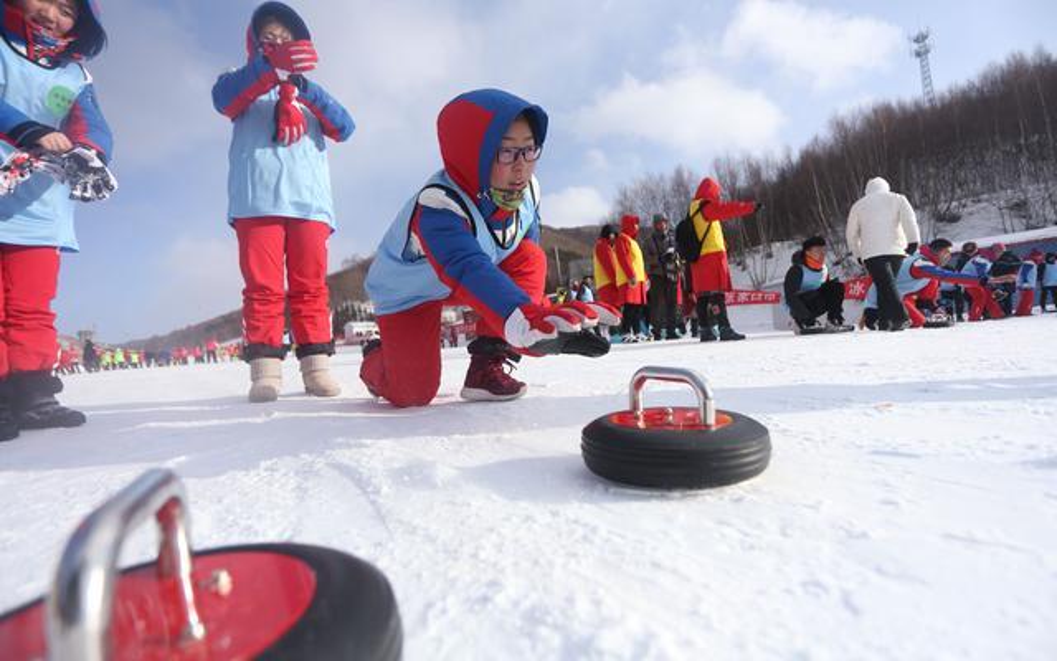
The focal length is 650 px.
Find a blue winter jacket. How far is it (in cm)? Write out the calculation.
Pixel: (459, 218)
Edge pixels: (431, 299), (504, 93)
Span in pixels = sqrt((504 - 431)^2 + (299 - 93)^2) = 219 px
Actual span ≈ 60.8 cm
Depth = focal length * actual span / span in pixels = 650 * 60.8 / 219 = 180.5 cm
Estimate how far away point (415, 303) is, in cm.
209.7
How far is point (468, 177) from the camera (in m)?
1.835
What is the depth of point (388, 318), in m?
2.141
